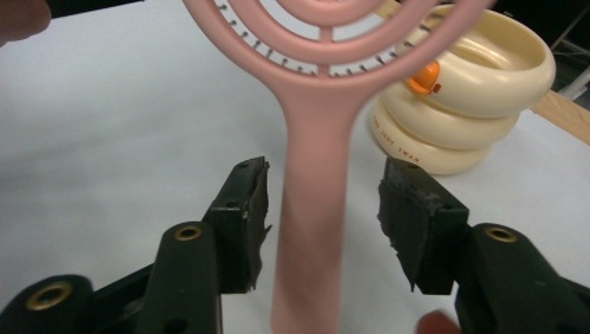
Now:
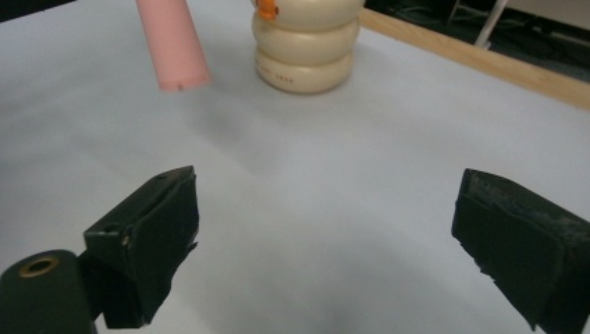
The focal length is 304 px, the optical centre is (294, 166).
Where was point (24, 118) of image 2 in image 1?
[110, 136]
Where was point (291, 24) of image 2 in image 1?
[447, 105]
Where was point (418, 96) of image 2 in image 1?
[564, 205]
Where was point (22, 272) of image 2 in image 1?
on the gripper
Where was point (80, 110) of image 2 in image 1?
[167, 138]
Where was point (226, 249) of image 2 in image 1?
out of view
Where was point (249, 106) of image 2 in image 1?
[356, 175]
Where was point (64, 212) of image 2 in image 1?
hidden
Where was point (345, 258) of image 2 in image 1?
out of view
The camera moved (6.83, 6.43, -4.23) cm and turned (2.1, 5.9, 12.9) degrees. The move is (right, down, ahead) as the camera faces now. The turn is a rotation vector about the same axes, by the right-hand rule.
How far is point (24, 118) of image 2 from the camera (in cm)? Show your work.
Match in image 1: (110, 136)
Lens distortion: small
Corrected for the turn = (110, 136) rotated by (-2.1, -5.9, -12.9) degrees = (64, 194)
Parallax in y = 194 - 118 = 76 px
Pixels from centre = 194 - 166 = 28 px
Depth = (focal length * move down - pixels from centre * move ahead) / parallax = (304 * 6.43 - 28 * (-4.23)) / 76 = (1954.72 - (-118.44)) / 76 = 2073.16 / 76 = 27.3 cm
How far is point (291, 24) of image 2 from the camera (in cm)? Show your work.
Match in image 1: (447, 105)
Lens distortion: small
Corrected for the turn = (447, 105) rotated by (-2.1, -5.9, -12.9) degrees = (394, 91)
Parallax in x = 394 - 291 = 103 px
Pixels from centre = 394 - 294 = 100 px
Depth = (focal length * move right - pixels from centre * move ahead) / parallax = (304 * 6.83 - 100 * (-4.23)) / 103 = (2076.32 - (-423)) / 103 = 2499.32 / 103 = 24.3 cm
